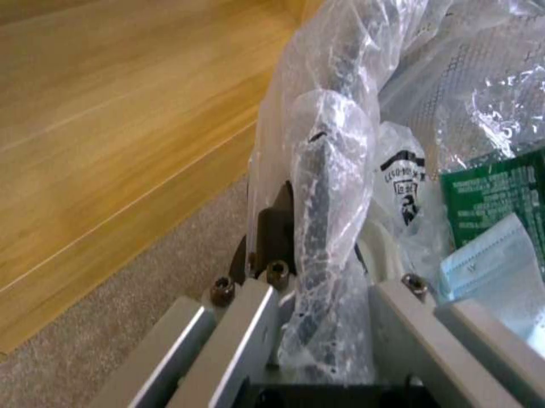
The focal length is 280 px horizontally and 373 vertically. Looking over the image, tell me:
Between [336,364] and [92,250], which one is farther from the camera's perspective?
[92,250]

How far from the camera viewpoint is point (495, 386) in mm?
63

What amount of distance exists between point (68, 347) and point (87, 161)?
16.3cm

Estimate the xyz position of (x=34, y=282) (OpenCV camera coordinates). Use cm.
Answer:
(-23.3, 5.7, 27.0)

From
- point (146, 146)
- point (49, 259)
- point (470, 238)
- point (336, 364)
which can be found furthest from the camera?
point (146, 146)

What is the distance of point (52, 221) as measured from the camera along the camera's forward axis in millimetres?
289

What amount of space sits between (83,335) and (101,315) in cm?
2.3

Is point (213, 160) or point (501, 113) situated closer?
point (501, 113)

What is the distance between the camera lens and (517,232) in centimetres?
14.1

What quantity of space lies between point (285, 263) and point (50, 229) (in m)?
0.292

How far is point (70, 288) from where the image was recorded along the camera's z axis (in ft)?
1.021

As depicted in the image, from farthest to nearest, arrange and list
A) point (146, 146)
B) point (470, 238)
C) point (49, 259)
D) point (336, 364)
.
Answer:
point (146, 146), point (49, 259), point (470, 238), point (336, 364)

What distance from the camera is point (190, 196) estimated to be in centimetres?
37.2

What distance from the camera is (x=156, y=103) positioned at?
0.391 m

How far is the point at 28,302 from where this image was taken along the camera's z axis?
0.278 metres

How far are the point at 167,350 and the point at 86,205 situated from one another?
0.291 metres

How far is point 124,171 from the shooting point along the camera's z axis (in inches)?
13.28

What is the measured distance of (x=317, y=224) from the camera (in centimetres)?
10.2

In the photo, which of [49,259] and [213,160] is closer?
[49,259]

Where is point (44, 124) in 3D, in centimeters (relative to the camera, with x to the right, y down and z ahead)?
(-27.2, -7.3, 32.9)

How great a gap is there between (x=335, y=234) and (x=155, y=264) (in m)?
0.327

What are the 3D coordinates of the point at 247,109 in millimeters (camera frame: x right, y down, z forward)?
(-38, -112, 434)

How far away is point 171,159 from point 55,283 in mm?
162
